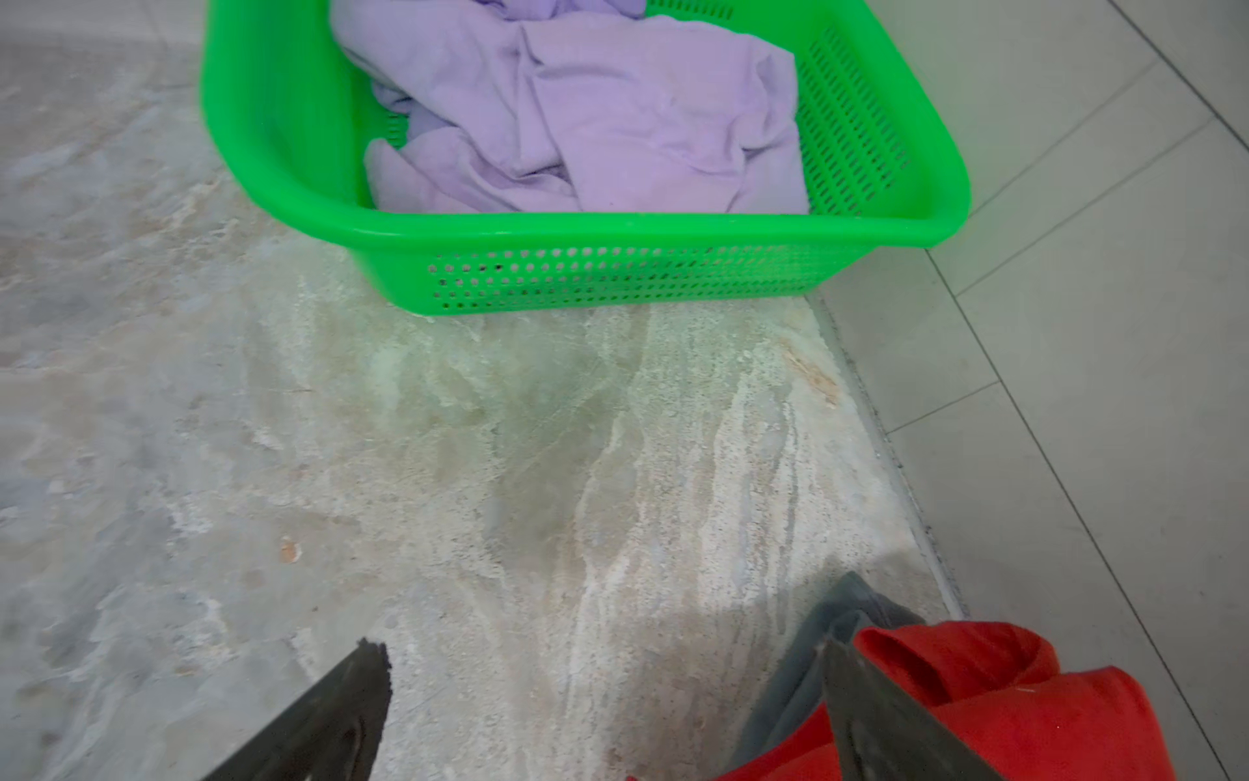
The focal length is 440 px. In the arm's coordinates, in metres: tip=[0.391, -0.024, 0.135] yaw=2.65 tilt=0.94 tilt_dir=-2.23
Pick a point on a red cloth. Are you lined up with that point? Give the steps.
Red cloth: at (1051, 725)
Spot straight below the gripper: (541, 654)
Gap right in the image ≈ 0.184 m
Gap up in the image ≈ -0.023 m
Image right, in the arm's axes = (cos(yaw), sin(yaw)) = (cos(2.65), sin(2.65)) = (-0.882, 0.472)
Image up, in the arm's axes = (-sin(yaw), cos(yaw)) = (-0.472, -0.882)
Move = gap right · image right + gap up · image up = 0.184 · (-0.882, 0.472) + (-0.023) · (-0.472, -0.882) = (-0.151, 0.107) m
New position = tip + move = (0.391, -0.024) + (-0.151, 0.107) = (0.240, 0.083) m
Length of the move = √((-0.151)² + 0.107²) = 0.185 m
Lined up (within 0.02 m)? 0.185 ≥ 0.02, so no
